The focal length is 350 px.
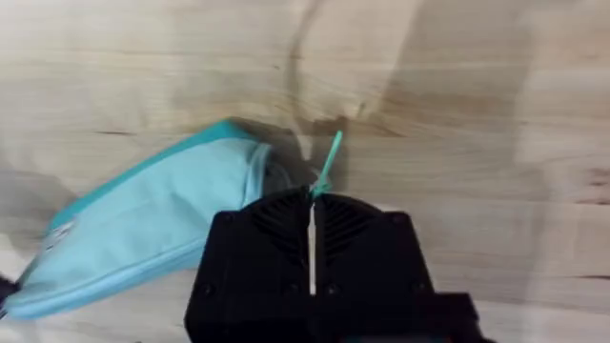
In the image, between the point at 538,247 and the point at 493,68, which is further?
the point at 538,247

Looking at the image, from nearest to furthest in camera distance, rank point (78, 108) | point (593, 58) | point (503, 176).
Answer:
1. point (593, 58)
2. point (503, 176)
3. point (78, 108)

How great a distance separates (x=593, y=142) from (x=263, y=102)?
0.223m

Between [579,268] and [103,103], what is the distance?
15.40 inches

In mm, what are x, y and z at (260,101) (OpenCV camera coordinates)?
(-36, -48, 260)

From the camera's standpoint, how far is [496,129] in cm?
23.4

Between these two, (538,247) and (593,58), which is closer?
(593,58)

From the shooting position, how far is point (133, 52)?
0.874 feet

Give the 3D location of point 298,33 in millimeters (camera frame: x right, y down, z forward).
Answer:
(-7, -91, 239)

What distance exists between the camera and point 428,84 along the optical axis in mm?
233

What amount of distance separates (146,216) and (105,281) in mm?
51

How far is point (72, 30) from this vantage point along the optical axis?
10.64 inches

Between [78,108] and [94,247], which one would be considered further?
[78,108]

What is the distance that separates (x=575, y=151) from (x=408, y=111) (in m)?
0.111

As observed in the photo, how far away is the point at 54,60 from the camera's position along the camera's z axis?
28.2cm

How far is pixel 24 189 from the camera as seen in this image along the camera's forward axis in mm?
338

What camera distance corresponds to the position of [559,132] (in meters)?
0.227

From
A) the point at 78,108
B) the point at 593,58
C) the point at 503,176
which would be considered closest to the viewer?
the point at 593,58

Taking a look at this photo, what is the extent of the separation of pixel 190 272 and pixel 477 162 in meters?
0.270

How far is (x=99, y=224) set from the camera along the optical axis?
0.845 ft

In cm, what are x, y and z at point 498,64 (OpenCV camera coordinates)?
(12.0, -6.5, 22.1)

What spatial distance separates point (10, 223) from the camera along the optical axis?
359 millimetres

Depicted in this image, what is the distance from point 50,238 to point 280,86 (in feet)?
0.752
